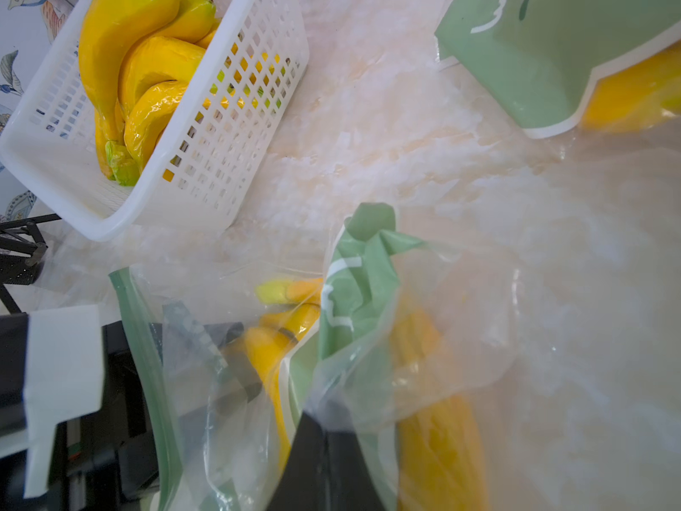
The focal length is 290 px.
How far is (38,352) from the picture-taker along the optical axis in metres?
0.086

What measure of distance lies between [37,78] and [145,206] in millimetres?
320

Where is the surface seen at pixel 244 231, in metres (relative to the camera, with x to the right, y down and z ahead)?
(-0.089, -0.021, 0.260)

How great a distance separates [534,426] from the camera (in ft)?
0.485

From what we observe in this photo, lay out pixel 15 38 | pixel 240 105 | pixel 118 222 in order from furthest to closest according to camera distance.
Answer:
pixel 15 38
pixel 240 105
pixel 118 222

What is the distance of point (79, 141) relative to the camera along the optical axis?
35.3 cm

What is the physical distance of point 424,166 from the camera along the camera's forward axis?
205mm

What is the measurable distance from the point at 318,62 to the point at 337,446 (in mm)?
305

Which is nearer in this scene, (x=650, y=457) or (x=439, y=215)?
(x=650, y=457)

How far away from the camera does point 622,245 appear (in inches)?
5.95

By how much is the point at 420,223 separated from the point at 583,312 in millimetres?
95

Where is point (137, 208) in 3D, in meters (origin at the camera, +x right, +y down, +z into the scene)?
(-0.117, -0.026, 0.160)

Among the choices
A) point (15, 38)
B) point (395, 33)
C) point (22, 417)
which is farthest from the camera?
point (15, 38)

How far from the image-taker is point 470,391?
0.530 feet

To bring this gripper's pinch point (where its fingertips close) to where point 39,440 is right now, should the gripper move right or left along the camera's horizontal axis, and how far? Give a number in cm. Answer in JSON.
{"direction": "left", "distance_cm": 9.3}

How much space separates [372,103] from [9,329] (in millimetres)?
244

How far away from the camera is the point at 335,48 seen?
0.273 m

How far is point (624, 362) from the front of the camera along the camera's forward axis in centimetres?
14.1

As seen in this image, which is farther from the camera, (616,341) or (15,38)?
(15,38)

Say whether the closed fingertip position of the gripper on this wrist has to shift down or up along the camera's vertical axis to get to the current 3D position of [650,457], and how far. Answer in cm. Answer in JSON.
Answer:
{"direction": "down", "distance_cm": 3.4}

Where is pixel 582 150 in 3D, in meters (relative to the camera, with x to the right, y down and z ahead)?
(0.140, -0.057, 0.168)

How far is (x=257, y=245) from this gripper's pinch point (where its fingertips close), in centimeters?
17.7

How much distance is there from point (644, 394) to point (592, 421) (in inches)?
0.94

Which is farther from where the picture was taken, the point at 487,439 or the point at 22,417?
the point at 487,439

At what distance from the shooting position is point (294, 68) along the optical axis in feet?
0.856

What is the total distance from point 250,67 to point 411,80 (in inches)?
4.98

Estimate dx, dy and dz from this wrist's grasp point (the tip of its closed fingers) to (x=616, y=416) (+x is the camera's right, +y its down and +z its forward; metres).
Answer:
(0.128, 0.021, 0.041)
